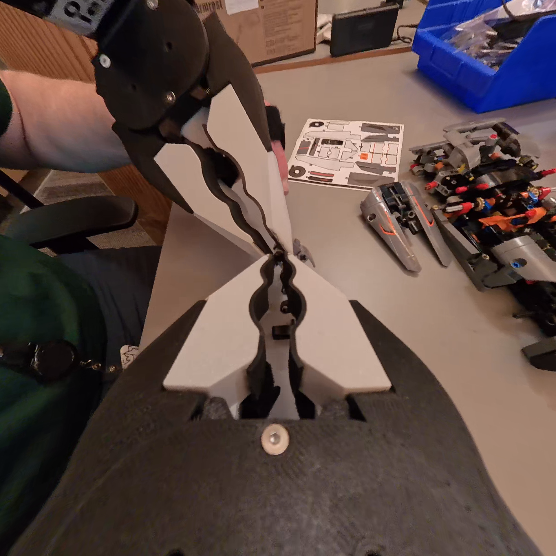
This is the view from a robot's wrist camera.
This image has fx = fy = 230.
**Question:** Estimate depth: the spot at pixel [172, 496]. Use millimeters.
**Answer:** 42 millimeters

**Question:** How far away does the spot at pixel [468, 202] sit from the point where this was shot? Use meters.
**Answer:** 0.233 meters

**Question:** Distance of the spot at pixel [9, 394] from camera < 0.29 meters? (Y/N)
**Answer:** Y

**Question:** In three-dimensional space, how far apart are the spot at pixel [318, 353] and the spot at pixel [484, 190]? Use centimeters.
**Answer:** 27.6 centimeters

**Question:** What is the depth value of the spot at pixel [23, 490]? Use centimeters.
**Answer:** 16.5 centimeters

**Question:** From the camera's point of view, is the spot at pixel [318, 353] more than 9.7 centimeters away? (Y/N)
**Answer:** N

